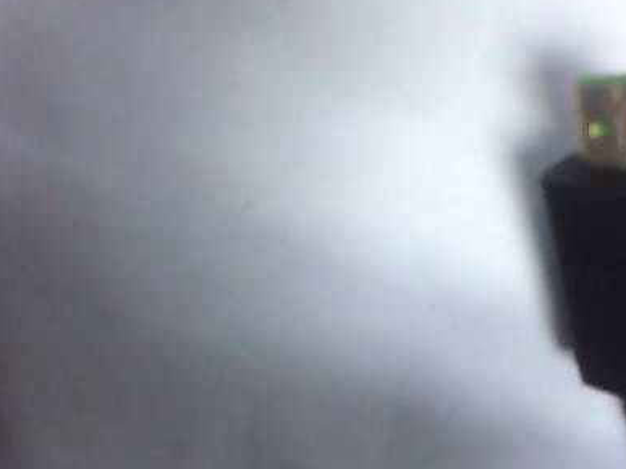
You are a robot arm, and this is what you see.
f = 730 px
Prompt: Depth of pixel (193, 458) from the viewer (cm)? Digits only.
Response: 10.7

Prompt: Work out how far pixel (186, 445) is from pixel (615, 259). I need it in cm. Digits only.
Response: 6.5

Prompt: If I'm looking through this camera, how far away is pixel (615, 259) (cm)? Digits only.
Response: 8.2

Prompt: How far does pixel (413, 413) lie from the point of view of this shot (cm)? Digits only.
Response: 10.2

